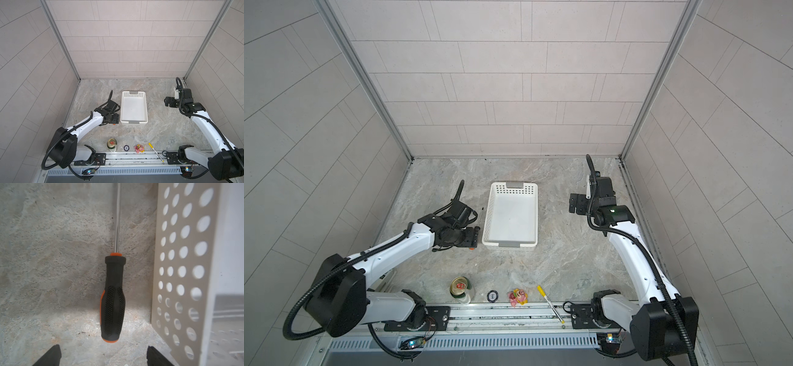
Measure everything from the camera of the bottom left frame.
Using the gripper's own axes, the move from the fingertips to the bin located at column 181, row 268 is 6.5 centimetres right, 5.7 centimetres up and 2.7 centimetres forward.
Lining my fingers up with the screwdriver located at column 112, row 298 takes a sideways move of 0.8 centimetres right.
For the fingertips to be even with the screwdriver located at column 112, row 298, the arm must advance 4.0 centimetres.
